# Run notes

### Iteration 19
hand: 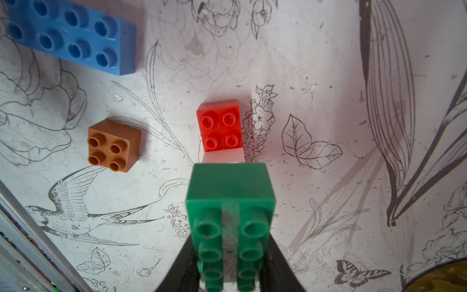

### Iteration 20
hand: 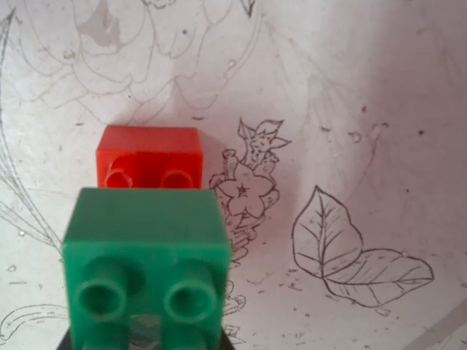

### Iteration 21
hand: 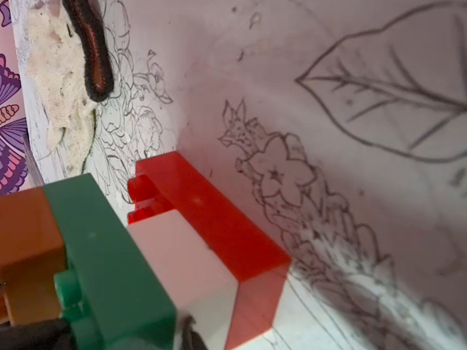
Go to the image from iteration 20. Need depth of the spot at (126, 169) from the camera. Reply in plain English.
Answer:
About 0.089 meters from the camera.
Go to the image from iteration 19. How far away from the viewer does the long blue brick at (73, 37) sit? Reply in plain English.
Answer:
Its depth is about 0.099 meters.
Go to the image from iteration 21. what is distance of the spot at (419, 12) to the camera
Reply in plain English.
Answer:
Depth: 0.072 meters.
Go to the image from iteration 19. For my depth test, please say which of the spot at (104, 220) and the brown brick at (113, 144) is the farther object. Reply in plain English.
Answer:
Looks like the spot at (104, 220).
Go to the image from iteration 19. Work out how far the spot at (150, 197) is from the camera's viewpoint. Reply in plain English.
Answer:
Close to 0.178 meters.
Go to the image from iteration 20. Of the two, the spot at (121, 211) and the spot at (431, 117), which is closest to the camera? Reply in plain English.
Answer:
The spot at (121, 211) is nearer the lens.
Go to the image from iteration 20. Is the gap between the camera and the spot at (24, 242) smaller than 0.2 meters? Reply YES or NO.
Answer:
YES
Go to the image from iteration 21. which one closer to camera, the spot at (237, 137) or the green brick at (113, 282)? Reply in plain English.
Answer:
The closer one is the green brick at (113, 282).
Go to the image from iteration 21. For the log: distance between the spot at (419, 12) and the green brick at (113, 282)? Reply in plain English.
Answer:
Looks like 0.084 meters.
